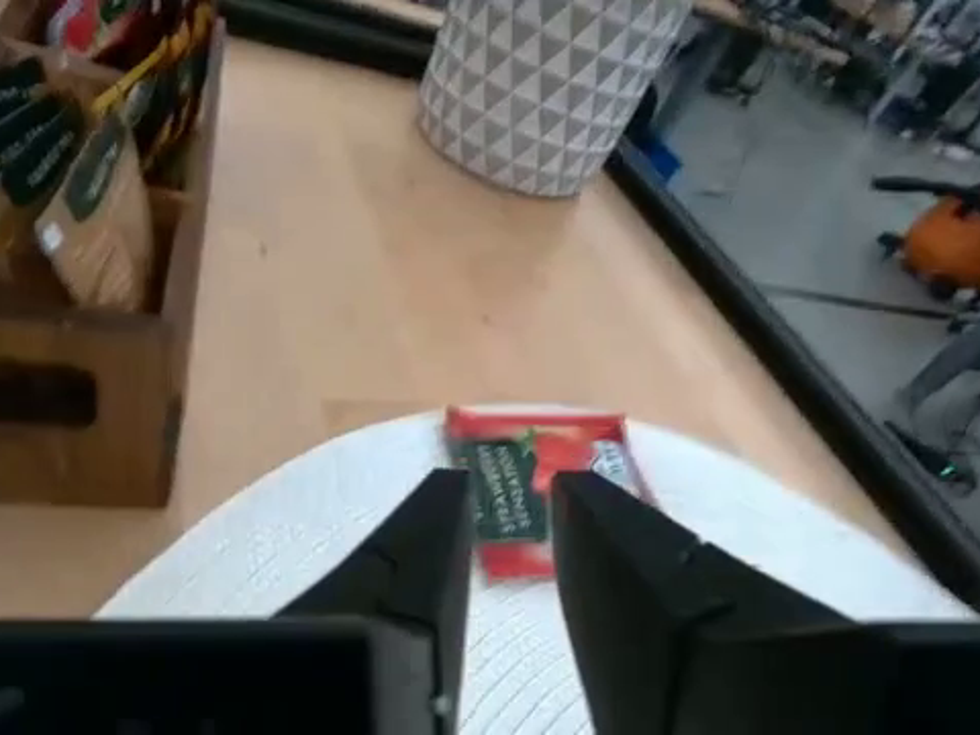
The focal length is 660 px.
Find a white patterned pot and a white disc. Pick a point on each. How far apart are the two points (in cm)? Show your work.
White patterned pot: at (546, 82), depth ≈ 35.2 cm
White disc: at (301, 552), depth ≈ 18.2 cm
Gap in the image plane ≈ 22.6 cm
Depth gap = 35.2 - 18.2 = 17.0 cm
Total distance = √(gap in the image plane² + depth gap²) = √(22.6² + 17.0²) = 28.3 cm
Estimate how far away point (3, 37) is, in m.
0.23
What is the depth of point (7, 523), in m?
0.16
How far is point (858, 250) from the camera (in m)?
3.25
